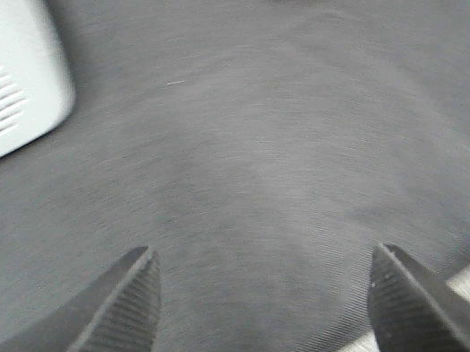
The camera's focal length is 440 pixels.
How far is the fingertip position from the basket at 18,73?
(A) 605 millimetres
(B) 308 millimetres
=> B
